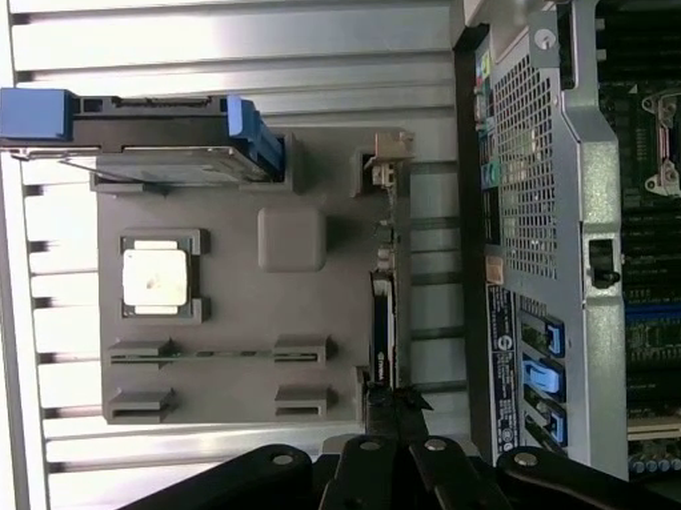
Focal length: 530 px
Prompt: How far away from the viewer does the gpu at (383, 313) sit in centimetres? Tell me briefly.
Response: Depth: 29.6 centimeters.

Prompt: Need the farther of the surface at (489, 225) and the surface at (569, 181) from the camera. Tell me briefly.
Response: the surface at (489, 225)

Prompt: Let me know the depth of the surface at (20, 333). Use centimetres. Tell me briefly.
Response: That's 38.5 centimeters.

